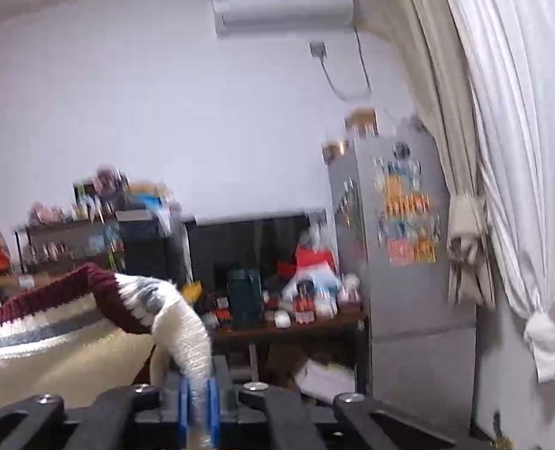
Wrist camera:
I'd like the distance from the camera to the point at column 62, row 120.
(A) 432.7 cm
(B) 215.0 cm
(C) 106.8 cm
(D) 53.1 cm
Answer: B
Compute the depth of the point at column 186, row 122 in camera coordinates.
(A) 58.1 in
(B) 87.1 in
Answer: B
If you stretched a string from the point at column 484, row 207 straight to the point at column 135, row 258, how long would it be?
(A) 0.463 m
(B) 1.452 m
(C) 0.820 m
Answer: B
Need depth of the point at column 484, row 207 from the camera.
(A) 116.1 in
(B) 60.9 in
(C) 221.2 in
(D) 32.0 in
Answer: B
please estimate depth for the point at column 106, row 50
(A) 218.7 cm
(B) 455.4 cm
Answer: A
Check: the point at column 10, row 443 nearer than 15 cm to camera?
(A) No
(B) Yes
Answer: B
